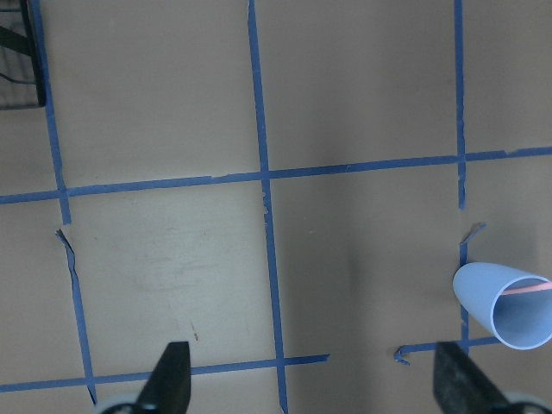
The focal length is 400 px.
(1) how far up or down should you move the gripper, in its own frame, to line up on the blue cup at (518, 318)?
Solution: 100 millimetres down
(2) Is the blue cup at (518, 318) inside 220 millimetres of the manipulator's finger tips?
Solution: No
